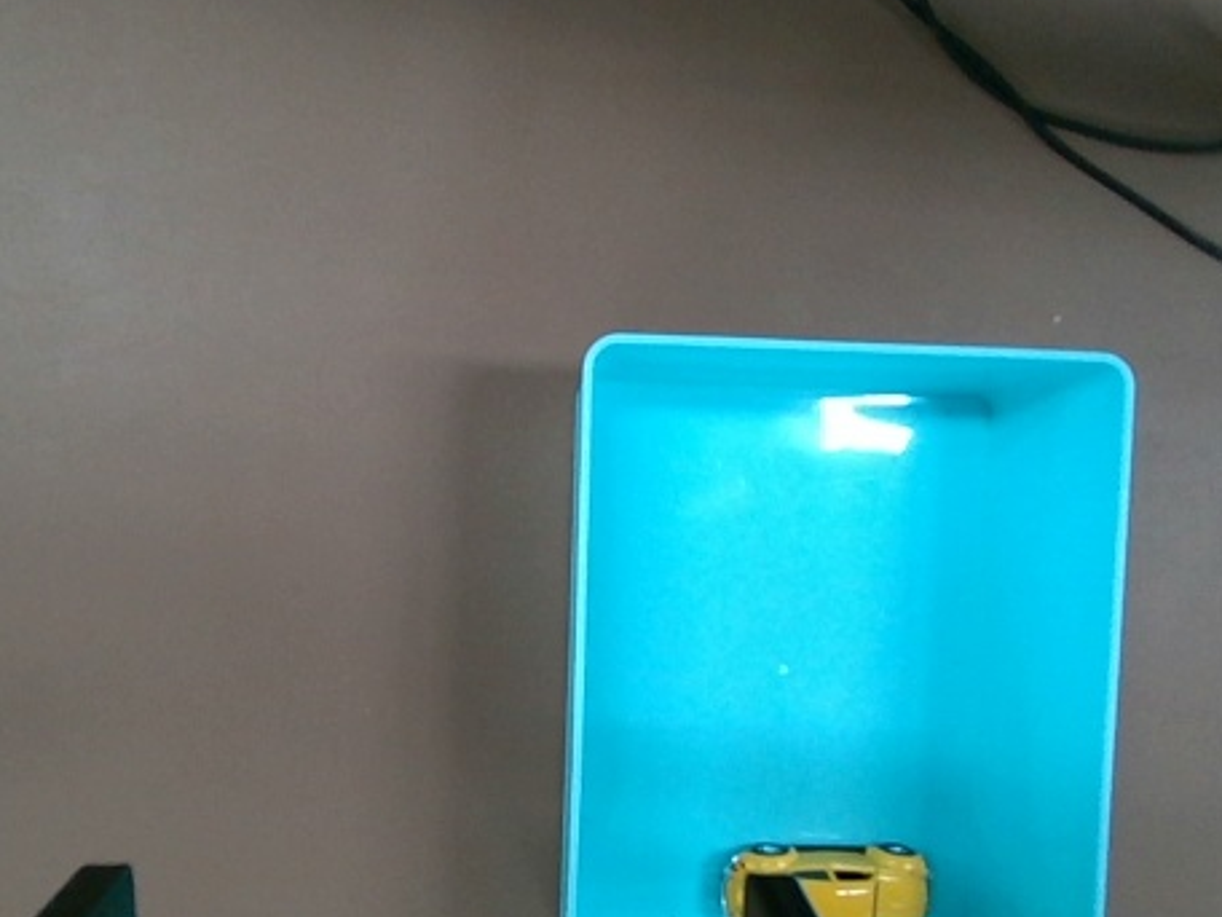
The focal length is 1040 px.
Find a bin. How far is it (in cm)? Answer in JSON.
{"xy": [848, 360], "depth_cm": 45.6}
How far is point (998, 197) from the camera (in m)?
0.54
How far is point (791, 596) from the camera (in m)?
0.54
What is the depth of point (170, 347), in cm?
51.7
